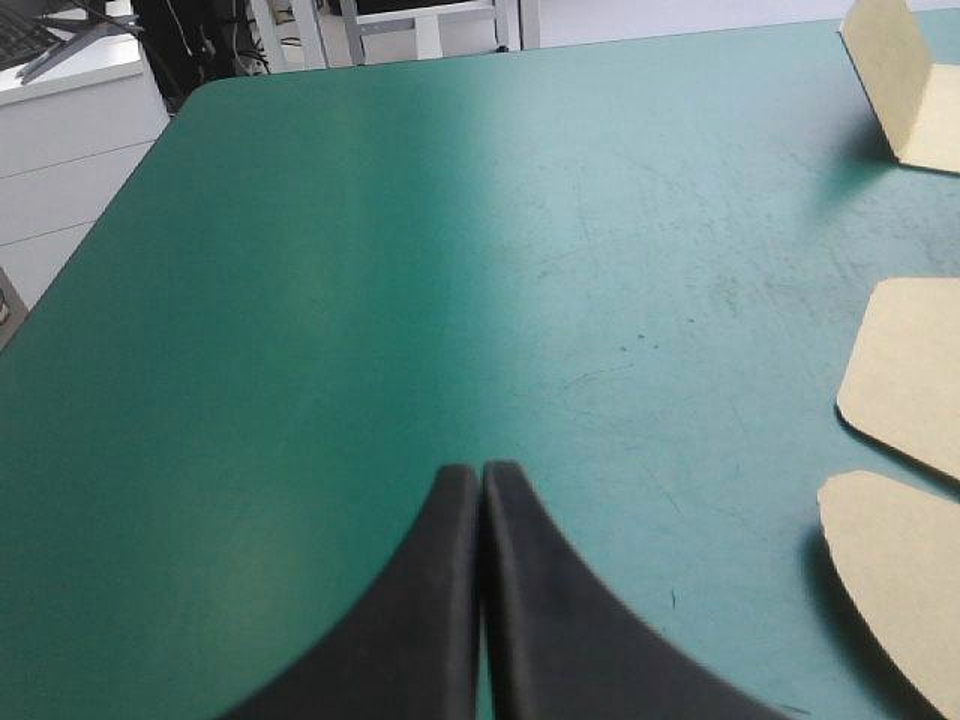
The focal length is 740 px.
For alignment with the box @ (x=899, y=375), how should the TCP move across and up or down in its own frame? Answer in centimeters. right 19.0 cm, down 6.9 cm
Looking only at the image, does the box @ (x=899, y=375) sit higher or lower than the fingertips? higher
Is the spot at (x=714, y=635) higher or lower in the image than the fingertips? lower
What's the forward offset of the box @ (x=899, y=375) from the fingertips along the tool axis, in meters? 0.202 m
